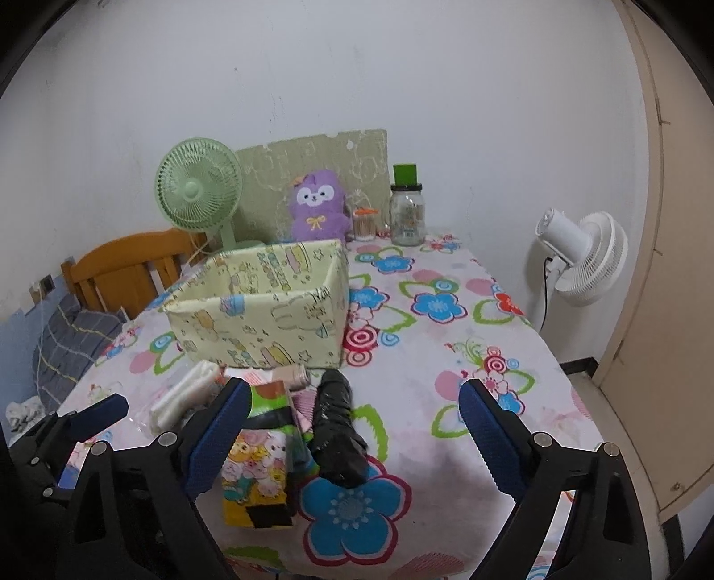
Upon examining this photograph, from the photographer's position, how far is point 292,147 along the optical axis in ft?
2.050

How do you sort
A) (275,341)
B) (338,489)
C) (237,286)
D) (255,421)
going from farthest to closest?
(237,286), (275,341), (255,421), (338,489)

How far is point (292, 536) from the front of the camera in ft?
0.462

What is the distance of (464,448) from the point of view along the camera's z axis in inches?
7.58

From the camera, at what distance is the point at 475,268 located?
0.485m

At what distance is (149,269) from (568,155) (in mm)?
1473

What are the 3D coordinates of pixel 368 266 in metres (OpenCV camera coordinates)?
(0.026, -0.076, 0.526)

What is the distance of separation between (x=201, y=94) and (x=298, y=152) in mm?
372

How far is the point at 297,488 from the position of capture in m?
0.177

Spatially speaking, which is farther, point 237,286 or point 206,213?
point 206,213

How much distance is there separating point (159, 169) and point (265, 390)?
555 millimetres

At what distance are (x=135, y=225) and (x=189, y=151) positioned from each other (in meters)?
0.511

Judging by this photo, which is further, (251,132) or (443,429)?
(251,132)

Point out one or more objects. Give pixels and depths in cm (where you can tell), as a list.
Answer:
- green desk fan (197,191): 46.5 cm
- yellow tissue pack (257,477): 15.1 cm
- fabric box (263,304): 24.7 cm
- purple plush toy (317,207): 60.0 cm
- rolled black cloth (337,428): 17.8 cm
- green-lidded glass jar (405,210)

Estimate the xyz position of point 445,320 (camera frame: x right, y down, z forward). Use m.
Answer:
(0.121, 0.019, 0.353)

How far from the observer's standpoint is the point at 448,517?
144 millimetres

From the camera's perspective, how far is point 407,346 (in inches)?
12.38

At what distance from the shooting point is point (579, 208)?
0.643m
